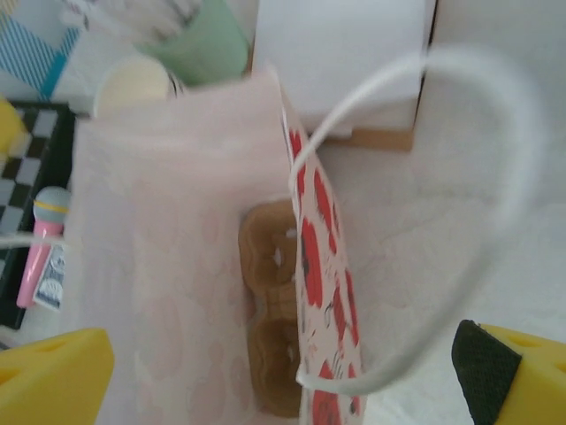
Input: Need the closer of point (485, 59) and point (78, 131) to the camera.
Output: point (78, 131)
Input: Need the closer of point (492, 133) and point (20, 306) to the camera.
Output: point (492, 133)
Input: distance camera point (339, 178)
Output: 415mm
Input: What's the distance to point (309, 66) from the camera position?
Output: 413mm
